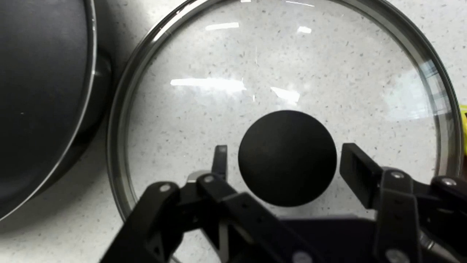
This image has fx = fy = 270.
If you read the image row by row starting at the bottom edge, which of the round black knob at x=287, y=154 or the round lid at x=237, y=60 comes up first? the round black knob
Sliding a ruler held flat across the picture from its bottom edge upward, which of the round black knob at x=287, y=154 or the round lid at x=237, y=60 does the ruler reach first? the round black knob
